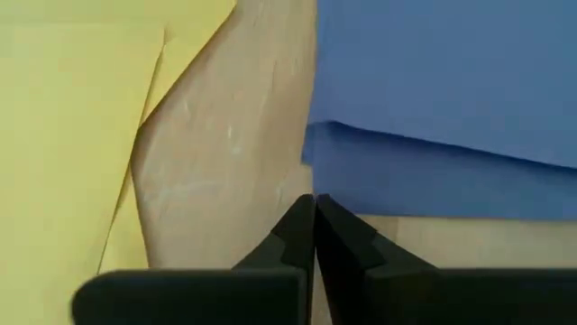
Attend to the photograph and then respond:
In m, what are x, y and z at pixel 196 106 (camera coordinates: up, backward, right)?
(0.026, -0.131, -0.041)

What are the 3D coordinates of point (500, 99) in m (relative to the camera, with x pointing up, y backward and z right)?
(0.026, -0.120, 0.088)

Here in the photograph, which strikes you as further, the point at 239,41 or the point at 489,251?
the point at 239,41

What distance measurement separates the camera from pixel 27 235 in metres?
0.117

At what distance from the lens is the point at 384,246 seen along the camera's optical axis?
0.068 m

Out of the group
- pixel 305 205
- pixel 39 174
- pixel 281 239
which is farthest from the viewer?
pixel 39 174

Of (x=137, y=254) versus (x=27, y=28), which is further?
(x=27, y=28)

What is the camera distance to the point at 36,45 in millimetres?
144

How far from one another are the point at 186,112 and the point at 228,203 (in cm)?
4.7

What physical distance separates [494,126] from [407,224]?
5.4cm

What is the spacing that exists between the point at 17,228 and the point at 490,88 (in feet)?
0.668

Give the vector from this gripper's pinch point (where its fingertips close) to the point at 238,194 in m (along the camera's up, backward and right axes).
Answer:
(0.006, -0.007, -0.030)

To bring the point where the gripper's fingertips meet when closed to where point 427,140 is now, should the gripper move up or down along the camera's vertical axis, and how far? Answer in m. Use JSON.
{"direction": "up", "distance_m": 0.028}

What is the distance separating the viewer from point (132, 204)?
0.118 m

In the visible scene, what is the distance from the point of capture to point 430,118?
12.0 centimetres

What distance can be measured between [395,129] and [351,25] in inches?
2.08

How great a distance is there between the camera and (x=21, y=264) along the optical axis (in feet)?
0.374

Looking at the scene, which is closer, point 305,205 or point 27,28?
point 305,205

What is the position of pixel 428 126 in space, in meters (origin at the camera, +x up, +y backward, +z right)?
(0.015, -0.119, 0.057)

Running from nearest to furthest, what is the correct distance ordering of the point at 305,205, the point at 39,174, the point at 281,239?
the point at 281,239, the point at 305,205, the point at 39,174

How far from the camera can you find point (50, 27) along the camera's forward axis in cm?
14.7

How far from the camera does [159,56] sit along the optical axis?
0.136 meters

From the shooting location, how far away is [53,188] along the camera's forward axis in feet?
0.400

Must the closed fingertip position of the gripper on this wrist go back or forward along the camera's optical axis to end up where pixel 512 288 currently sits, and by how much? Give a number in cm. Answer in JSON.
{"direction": "back", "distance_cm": 7.5}

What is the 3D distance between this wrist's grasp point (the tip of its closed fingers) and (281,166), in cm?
2.4

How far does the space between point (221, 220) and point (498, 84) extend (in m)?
0.127

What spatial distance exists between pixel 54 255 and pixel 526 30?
0.219 meters
